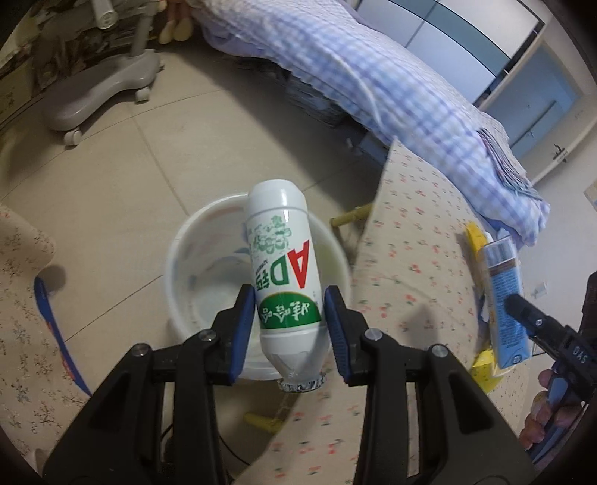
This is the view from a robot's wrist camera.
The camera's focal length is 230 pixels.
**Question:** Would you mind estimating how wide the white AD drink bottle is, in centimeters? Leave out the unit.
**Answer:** 3.4

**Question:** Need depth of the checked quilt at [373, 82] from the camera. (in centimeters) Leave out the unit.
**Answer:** 46.7

